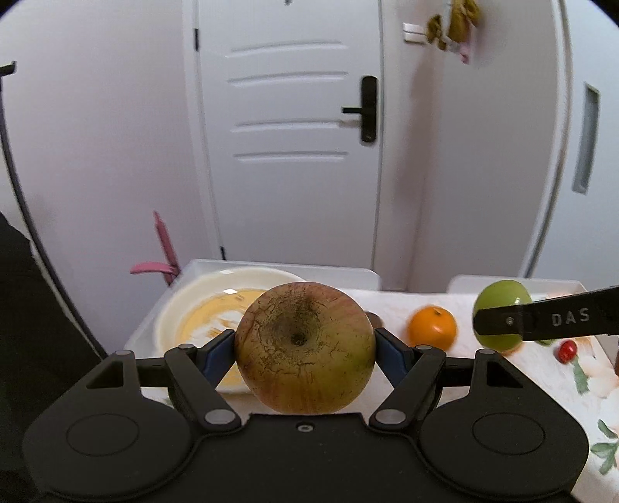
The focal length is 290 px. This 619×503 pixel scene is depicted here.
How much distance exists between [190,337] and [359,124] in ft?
3.435

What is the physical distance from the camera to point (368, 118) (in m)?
1.015

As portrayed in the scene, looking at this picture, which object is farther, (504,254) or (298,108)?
(298,108)

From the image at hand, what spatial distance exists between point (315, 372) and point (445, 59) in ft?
3.433

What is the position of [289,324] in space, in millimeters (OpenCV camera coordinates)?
(-7, 24, 127)

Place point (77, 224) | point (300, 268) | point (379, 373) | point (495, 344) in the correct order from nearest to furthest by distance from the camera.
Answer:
point (495, 344), point (379, 373), point (300, 268), point (77, 224)

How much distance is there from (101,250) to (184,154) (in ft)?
2.004

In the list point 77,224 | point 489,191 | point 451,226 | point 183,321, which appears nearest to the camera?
point 183,321

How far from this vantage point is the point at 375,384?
0.279 meters

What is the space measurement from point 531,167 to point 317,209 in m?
0.982

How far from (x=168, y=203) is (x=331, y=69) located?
0.847 meters

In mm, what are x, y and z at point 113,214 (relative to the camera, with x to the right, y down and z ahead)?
(-606, -169, 750)

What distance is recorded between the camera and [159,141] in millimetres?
928

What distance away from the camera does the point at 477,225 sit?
2.077 feet

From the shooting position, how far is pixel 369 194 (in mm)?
1210

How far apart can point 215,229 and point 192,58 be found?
856 mm

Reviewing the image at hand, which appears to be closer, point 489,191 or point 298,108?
point 489,191

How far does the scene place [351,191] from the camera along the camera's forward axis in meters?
1.214

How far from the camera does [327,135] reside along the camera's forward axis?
1.096 meters

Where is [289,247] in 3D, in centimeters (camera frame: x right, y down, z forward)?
(-8.3, -10.5, 141.8)

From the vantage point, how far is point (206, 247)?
1428mm

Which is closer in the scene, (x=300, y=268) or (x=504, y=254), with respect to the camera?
(x=300, y=268)

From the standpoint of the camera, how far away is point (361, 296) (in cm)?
39.7
